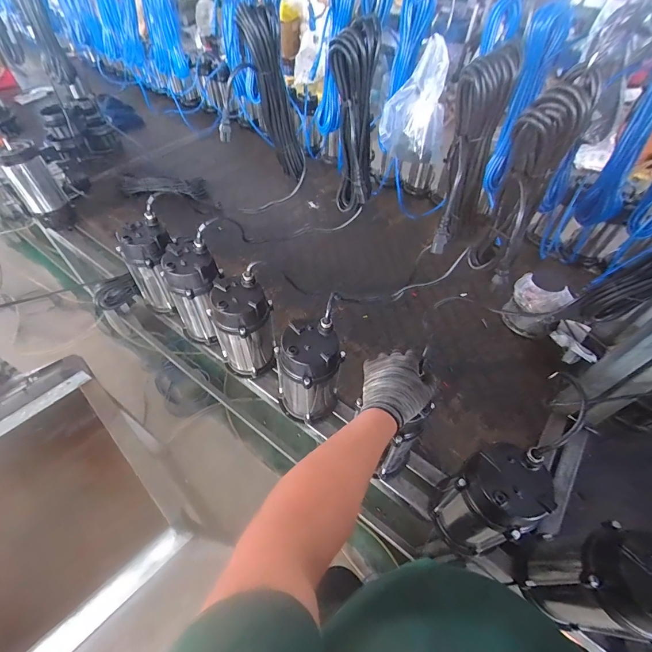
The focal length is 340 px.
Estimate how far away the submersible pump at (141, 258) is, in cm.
94.6
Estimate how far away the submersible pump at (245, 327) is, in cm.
82.1
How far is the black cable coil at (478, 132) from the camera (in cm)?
59.5
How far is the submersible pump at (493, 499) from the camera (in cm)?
60.9
